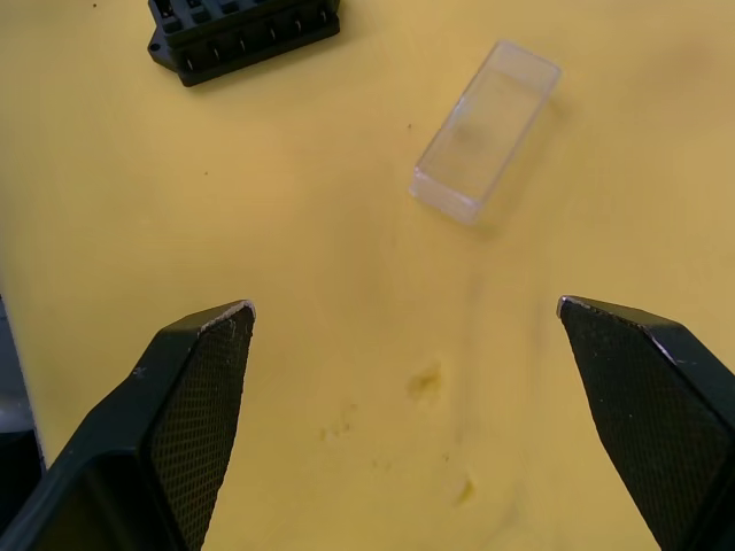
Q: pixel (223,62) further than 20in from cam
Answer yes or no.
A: no
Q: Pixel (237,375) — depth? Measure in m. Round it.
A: Pixel (237,375) sits about 0.09m away.
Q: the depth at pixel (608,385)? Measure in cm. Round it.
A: Pixel (608,385) sits about 8cm away.
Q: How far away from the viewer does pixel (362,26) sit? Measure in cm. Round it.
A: The depth is 25cm.
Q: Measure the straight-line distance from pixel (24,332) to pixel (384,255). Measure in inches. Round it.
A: approx 7in
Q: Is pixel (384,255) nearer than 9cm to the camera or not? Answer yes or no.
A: no
